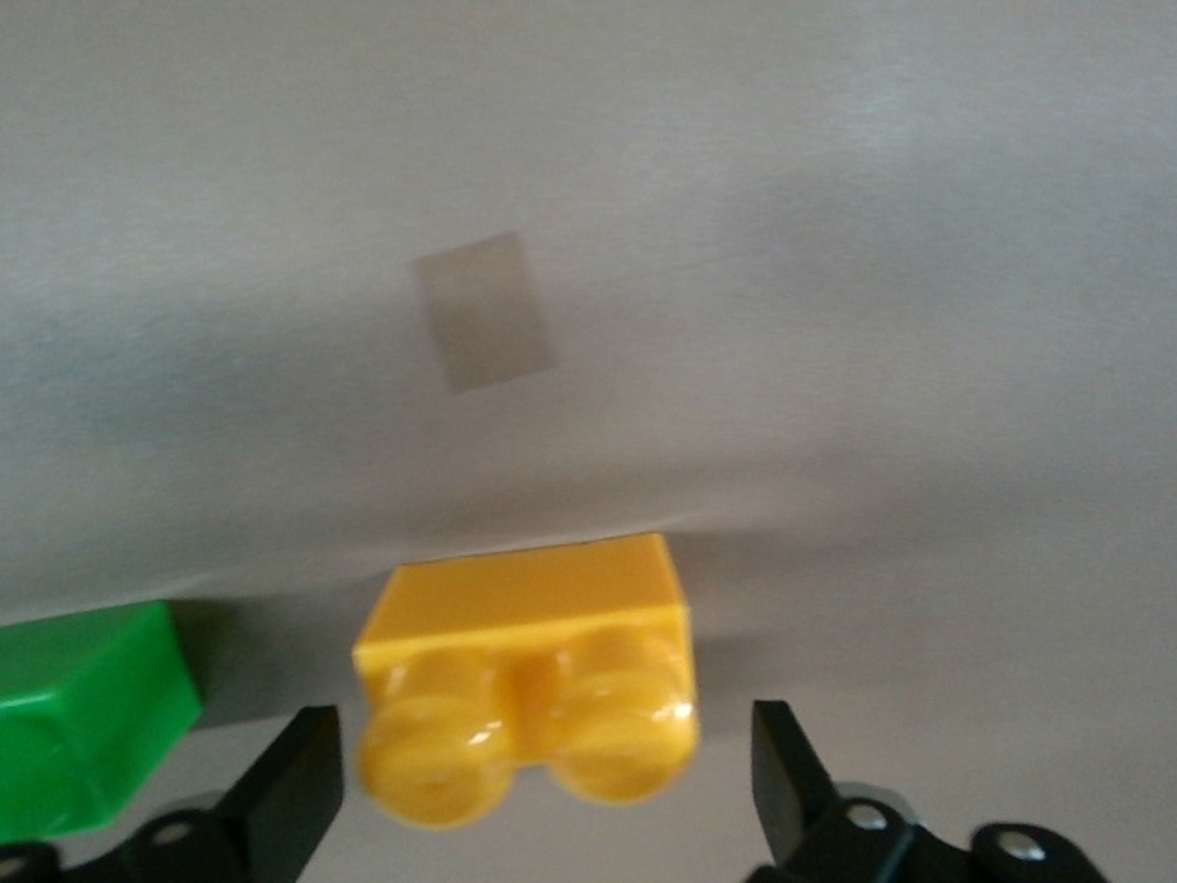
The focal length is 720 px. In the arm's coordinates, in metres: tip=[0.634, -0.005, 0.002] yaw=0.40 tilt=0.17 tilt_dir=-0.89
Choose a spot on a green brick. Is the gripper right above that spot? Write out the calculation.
Green brick: at (83, 738)
Spot straight below the gripper: (550, 691)
Offset right in the picture: about -0.087 m
Offset up in the picture: about 0.018 m (as if seen from straight overhead; perspective puts the point's pixel below the landing spot)
Picture right, in the arm's axes = (cos(yaw), sin(yaw)) = (cos(0.40), sin(0.40)) = (0.921, 0.389)
Picture up, in the arm's axes = (-sin(yaw), cos(yaw)) = (-0.389, 0.921)
Move = offset right * picture right + offset up * picture up = -0.087 * (0.921, 0.389) + 0.018 * (-0.389, 0.921) = (-0.087, -0.017) m
New position = tip + move = (0.634, -0.005) + (-0.087, -0.017) = (0.547, -0.022) m
Length of the move = sqrt((-0.087)^2 + (-0.017)^2) = 0.089 m
Lined up (within 0.02 m)? 0.089 >= 0.02, so no
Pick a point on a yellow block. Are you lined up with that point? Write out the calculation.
Yellow block: at (534, 690)
Spot straight below the gripper: (550, 691)
Offset right in the picture: about -0.001 m
Offset up in the picture: about 0.025 m
Picture right, in the arm's axes = (cos(yaw), sin(yaw)) = (cos(0.40), sin(0.40)) = (0.921, 0.389)
Picture up, in the arm's axes = (-sin(yaw), cos(yaw)) = (-0.389, 0.921)
Move = offset right * picture right + offset up * picture up = -0.001 * (0.921, 0.389) + 0.025 * (-0.389, 0.921) = (-0.011, 0.023) m
New position = tip + move = (0.634, -0.005) + (-0.011, 0.023) = (0.623, 0.018) m
Length of the move = sqrt((-0.011)^2 + 0.023^2) = 0.025 m
Lined up (within 0.02 m)? 0.025 >= 0.02, so no
